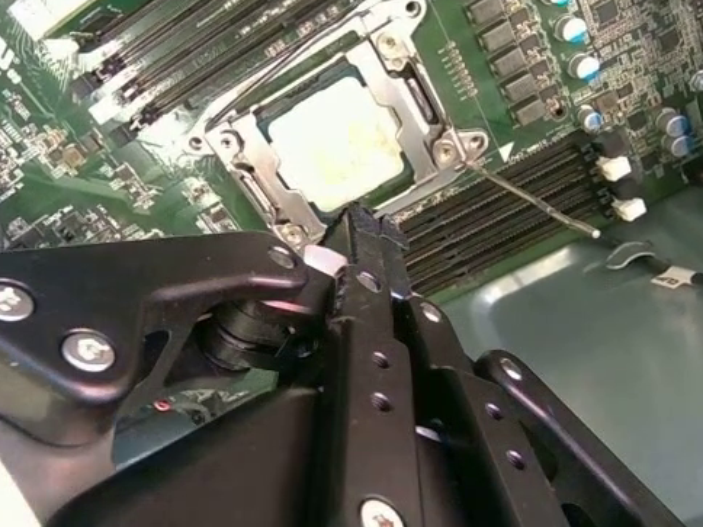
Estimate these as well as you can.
Prompt: which one closer to camera, the point at (x=461, y=82) or the point at (x=625, y=504)?
[A] the point at (x=625, y=504)
[B] the point at (x=461, y=82)
Response: A

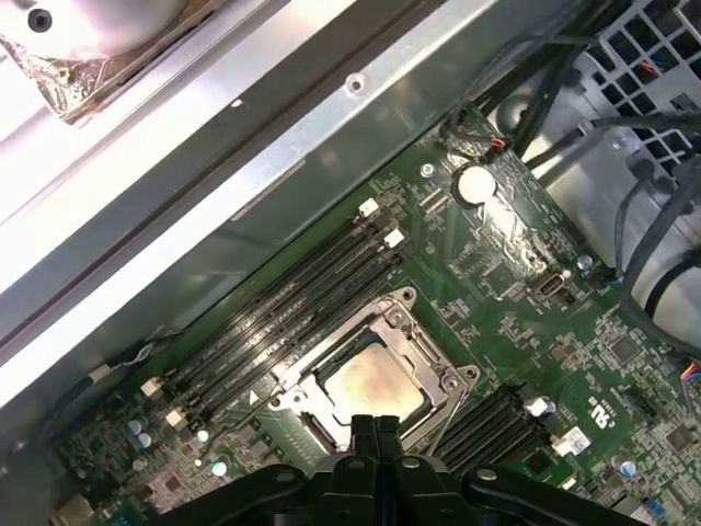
Prompt: which one closer to camera, the point at (x=472, y=156) or the point at (x=352, y=465)?
[A] the point at (x=472, y=156)
[B] the point at (x=352, y=465)
Response: B

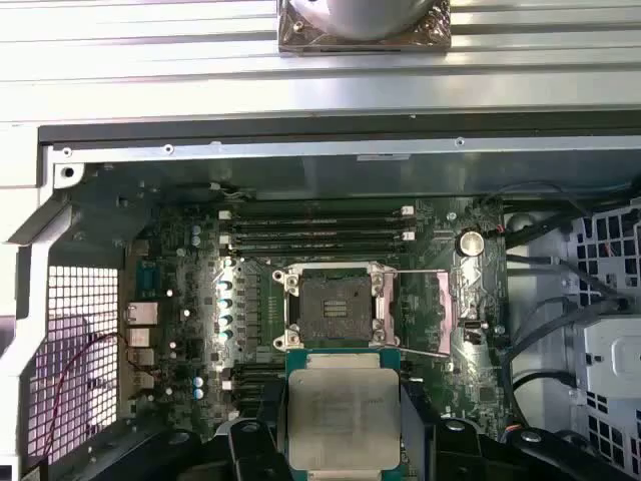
Prompt: which one closer to camera, the point at (x=192, y=279) or the point at (x=363, y=433)?
[A] the point at (x=363, y=433)
[B] the point at (x=192, y=279)
Response: A

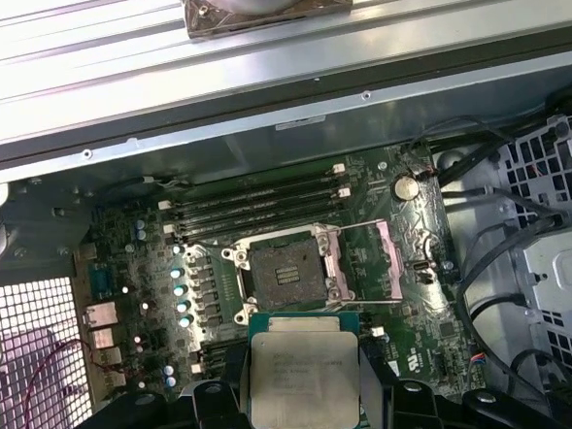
Prompt: which one closer to camera, the point at (x=455, y=180) or the point at (x=351, y=403)?
[A] the point at (x=455, y=180)
[B] the point at (x=351, y=403)
Response: B

